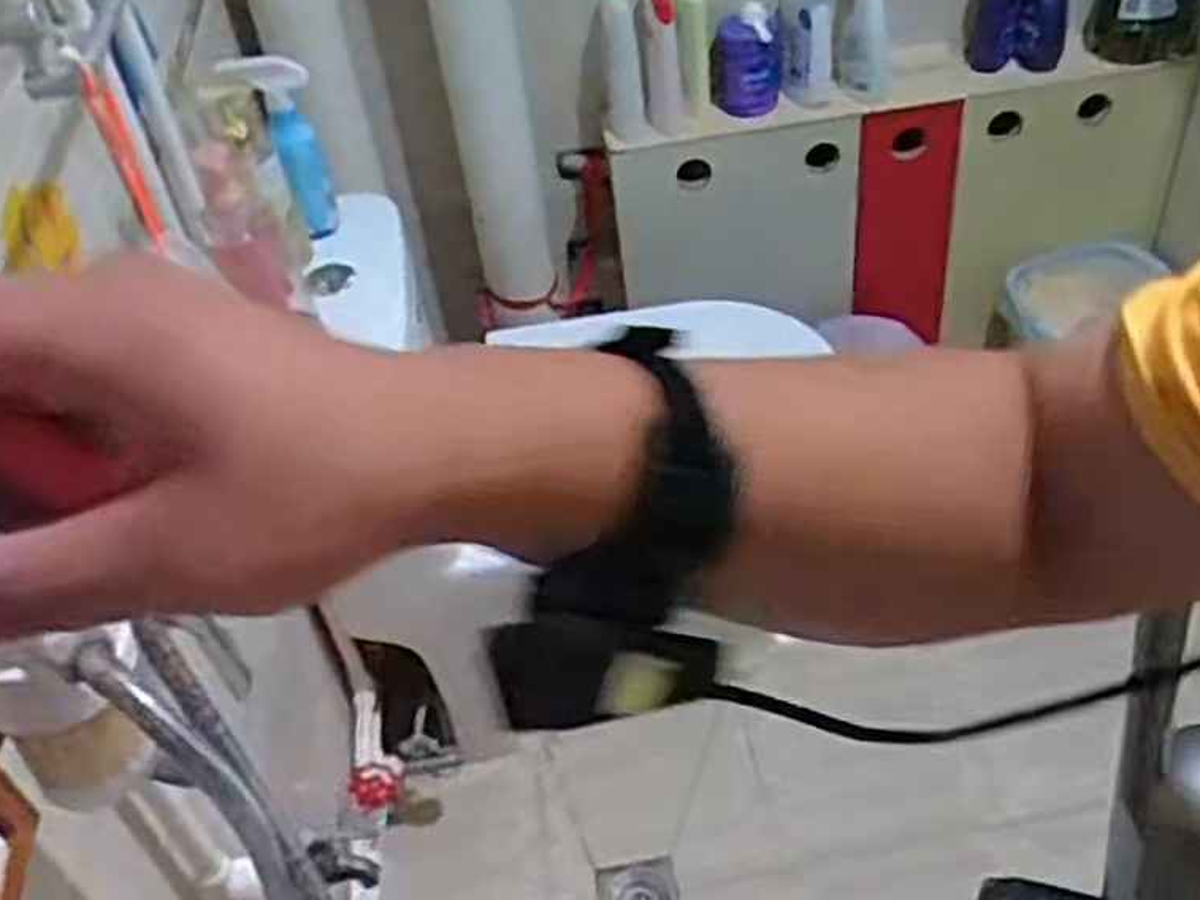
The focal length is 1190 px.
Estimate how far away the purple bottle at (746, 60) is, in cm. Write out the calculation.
Opposite edges: (746, 2), (746, 119)
True size ~ 17.2 cm
Apparent size = 119 - 2 = 117 px
Distance from the camera = focal length * true size / apparent size = 1190 * 17.2 / 117 = 174.9 cm
